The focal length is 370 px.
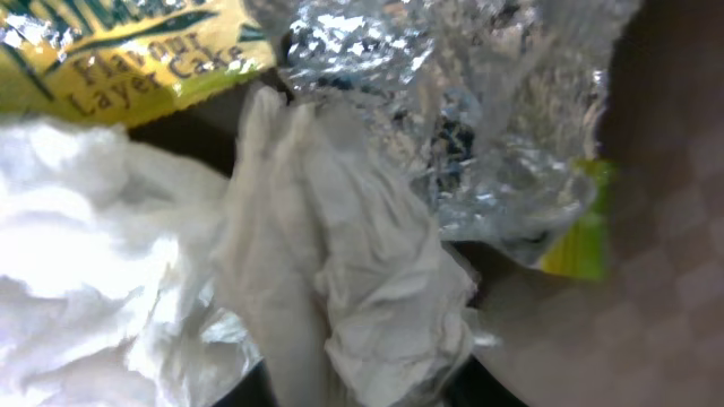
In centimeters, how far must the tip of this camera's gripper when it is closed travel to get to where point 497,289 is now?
3.9

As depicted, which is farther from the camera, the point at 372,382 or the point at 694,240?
the point at 694,240

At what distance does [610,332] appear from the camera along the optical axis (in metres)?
0.11

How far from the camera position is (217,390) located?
91 mm

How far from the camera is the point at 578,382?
11.2 centimetres

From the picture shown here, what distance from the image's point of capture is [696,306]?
106mm

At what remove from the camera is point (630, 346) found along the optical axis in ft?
0.36

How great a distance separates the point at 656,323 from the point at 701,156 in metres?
0.05

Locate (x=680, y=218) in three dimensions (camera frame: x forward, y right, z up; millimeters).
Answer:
(98, 85, -4)

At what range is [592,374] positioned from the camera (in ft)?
0.37

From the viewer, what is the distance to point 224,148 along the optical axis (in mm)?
89

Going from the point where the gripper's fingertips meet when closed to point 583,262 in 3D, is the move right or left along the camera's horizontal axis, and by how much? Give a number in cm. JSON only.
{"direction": "right", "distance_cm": 6.0}

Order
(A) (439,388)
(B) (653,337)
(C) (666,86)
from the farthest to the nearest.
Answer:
(B) (653,337), (C) (666,86), (A) (439,388)

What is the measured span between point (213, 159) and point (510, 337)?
95 millimetres

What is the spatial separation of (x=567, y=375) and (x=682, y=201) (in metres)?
0.06

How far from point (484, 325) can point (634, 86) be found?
0.07 metres

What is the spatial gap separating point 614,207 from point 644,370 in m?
0.06

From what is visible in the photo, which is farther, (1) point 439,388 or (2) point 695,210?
(2) point 695,210

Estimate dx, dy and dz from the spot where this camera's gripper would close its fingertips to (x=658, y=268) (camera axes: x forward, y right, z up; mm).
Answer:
(7, 83, 16)

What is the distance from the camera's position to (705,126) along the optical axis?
0.09 meters

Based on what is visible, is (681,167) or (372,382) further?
(681,167)

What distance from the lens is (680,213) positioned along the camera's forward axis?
0.10m

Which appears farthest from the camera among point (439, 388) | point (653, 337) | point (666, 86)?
point (653, 337)

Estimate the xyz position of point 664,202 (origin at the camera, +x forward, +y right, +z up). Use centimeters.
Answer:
(9.6, 7.9, 0.0)

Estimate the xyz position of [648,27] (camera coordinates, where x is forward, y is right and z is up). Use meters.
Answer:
(0.084, 0.065, 0.041)
